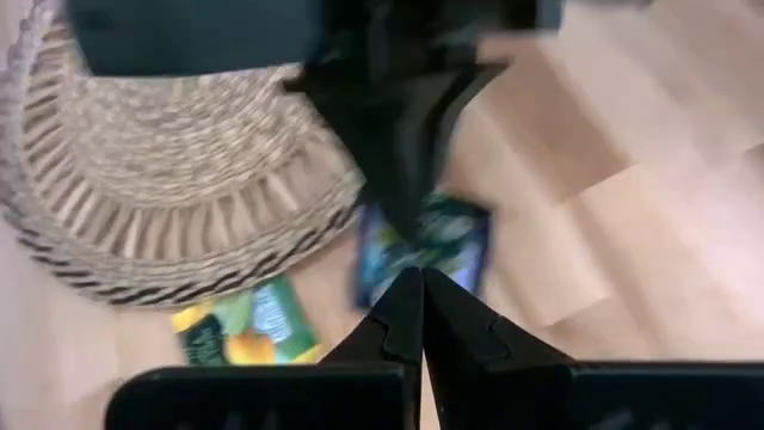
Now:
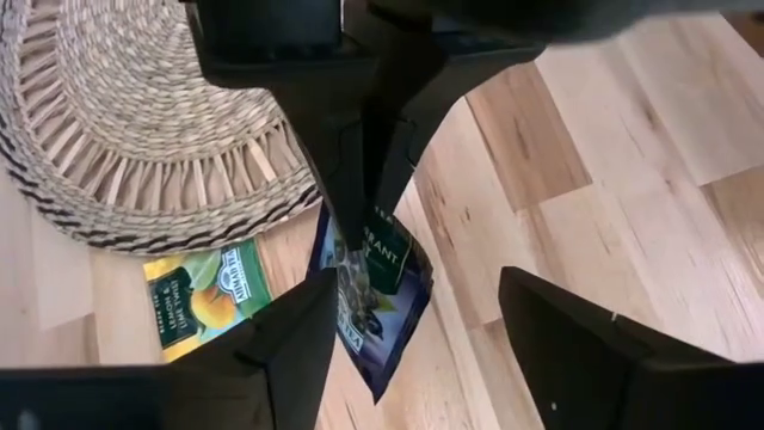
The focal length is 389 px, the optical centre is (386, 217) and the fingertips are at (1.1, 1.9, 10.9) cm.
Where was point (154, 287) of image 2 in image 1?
[185, 338]
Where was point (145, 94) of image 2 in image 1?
[153, 143]
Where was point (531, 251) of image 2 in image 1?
[583, 242]
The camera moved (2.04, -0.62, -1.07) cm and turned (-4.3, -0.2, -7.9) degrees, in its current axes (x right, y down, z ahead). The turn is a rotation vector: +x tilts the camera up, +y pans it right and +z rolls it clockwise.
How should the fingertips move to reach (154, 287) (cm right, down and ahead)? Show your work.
Same point in image 1: (185, 338)
Lens distortion: small
With the camera's turn undone = (185, 338) rotated by (4.3, 0.2, 7.9) degrees = (178, 279)
Parallax in x = 178 − 154 = 24 px
Pixels from centre = 178 − 386 = -208 px
Depth = (focal length × move right − pixels from centre × move ahead) ÷ parallax = (389 × 2.04 − (-208) × (-1.07)) ÷ 24 = (793.56 − 222.56) ÷ 24 = 571 ÷ 24 = 23.8 cm
Right of the camera ≈ -14.4 cm
Down from the camera ≈ 4.3 cm
Offset = (right, down, depth) − fingertips = (-14.4, 4.3, 23.8) − (1.1, 1.9, 10.9) = (-15.5, 2.4, 12.9) cm
If I closed now, would that point be between the fingertips? no
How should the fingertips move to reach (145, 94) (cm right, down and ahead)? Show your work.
Same point in image 1: (153, 143)
Lens distortion: small
With the camera's turn undone = (153, 143) rotated by (4.3, 0.2, 7.9) degrees = (165, 80)
Parallax in x = 165 − 145 = 20 px
Pixels from centre = 165 − 386 = -221 px
Depth = (focal length × move right − pixels from centre × move ahead) ÷ parallax = (389 × 2.04 − (-221) × (-1.07)) ÷ 20 = (793.56 − 236.47) ÷ 20 = 557.09 ÷ 20 = 27.9 cm
Right of the camera ≈ -17.6 cm
Down from the camera ≈ -8.9 cm
Offset = (right, down, depth) − fingertips = (-17.6, -8.9, 27.9) − (1.1, 1.9, 10.9) = (-18.7, -10.8, 17.0) cm
If I closed now, would that point be between the fingertips? no
